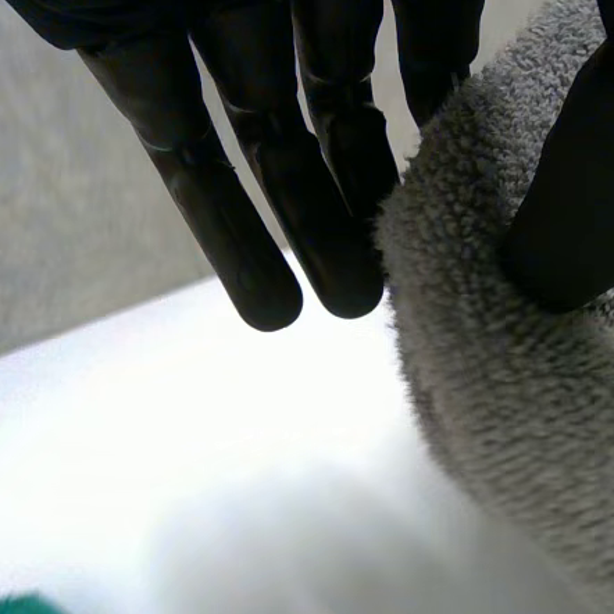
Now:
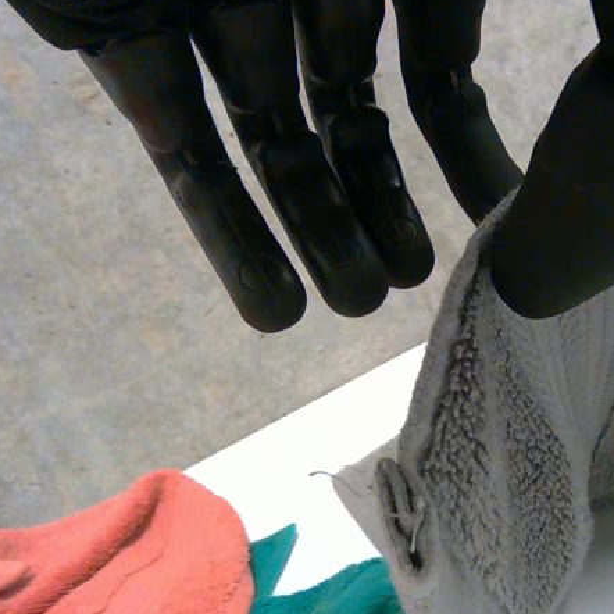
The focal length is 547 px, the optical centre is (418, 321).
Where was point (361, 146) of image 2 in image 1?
moved
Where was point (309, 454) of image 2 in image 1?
[2, 419]
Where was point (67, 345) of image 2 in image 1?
out of view
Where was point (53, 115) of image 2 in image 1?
out of view
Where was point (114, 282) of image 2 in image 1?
out of view
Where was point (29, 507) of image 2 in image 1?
out of view
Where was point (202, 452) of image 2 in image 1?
out of view
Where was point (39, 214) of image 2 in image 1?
out of view
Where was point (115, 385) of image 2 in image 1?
out of view
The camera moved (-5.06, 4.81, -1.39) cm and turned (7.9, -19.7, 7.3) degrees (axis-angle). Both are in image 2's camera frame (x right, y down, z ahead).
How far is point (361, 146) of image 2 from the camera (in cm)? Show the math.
Same point in image 1: it moved, so can't triangulate
Depth ≈ 13.6 cm
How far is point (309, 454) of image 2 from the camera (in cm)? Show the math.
Same point in image 1: (2, 419)
Lens distortion: small
Without the rotation = (2, 419) rotated by (-7.9, 19.7, -7.3) degrees = (253, 511)
Disparity in y = 511 − 454 = 57 px
Pixels from centre = 511 − 321 = 190 px
Depth = (focal length × move down − pixels from centre × move ahead) / disparity = (547 × 4.81 − 190 × (-1.39)) / 57 = (2631.07 − (-264.1)) / 57 = 2895.17 / 57 = 50.8 cm
